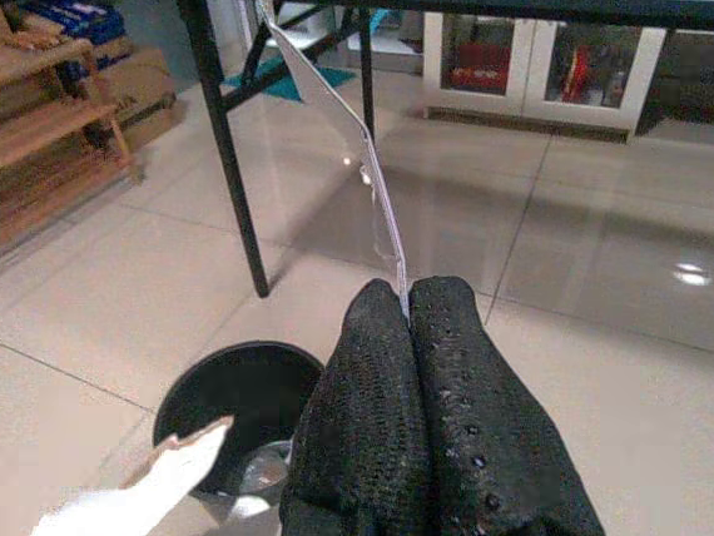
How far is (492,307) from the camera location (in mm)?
1083

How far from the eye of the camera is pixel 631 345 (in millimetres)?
989

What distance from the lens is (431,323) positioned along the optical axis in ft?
0.248

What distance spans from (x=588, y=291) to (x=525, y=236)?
21.4 centimetres

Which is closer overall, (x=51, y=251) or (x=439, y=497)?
(x=439, y=497)

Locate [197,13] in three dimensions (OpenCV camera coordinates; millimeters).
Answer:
(-250, -399, 795)

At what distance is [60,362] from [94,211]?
53.7 cm

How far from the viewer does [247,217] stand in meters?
1.017

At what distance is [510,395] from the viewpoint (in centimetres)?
6.3

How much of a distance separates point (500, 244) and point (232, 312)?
64.7cm

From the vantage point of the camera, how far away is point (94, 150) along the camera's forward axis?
1529 mm

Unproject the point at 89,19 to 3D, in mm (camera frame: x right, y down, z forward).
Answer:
(-768, -715, 1461)

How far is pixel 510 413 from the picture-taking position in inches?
2.37

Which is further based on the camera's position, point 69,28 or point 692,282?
point 69,28

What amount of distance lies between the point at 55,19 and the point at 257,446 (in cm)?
134.3

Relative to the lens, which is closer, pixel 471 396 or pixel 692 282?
pixel 471 396

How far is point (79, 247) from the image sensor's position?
1313mm

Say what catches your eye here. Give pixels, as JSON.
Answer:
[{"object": "white paper scrap", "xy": [323, 102]}]
